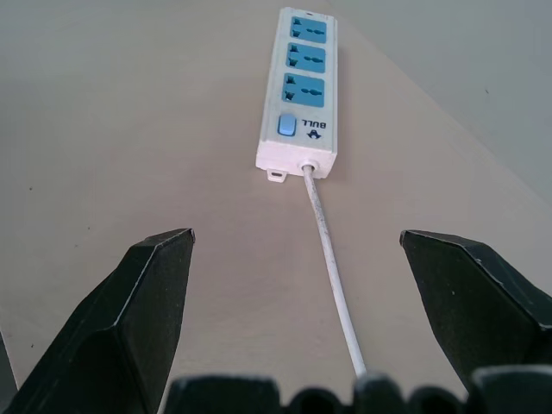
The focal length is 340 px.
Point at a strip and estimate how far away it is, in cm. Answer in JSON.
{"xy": [302, 90], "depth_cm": 27.6}
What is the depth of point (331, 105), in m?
0.271
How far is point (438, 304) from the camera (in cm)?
8.3
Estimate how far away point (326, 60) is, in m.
0.298
